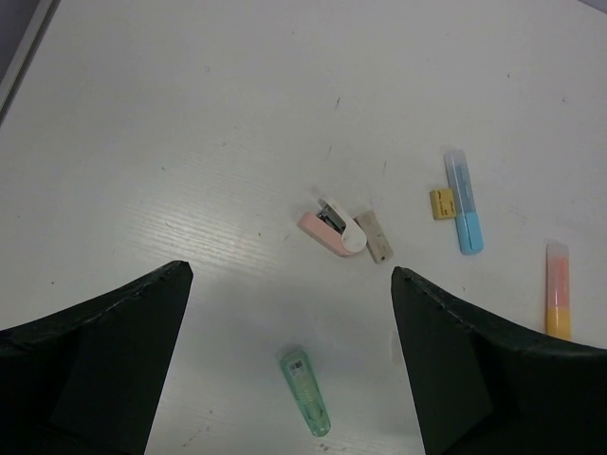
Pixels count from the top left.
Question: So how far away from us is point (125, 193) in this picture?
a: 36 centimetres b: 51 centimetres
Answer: a

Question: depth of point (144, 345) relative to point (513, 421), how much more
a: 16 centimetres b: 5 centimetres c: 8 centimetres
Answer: b

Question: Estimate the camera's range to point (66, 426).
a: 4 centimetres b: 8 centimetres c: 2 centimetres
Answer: b

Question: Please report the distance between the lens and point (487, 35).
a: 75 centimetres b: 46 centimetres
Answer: b

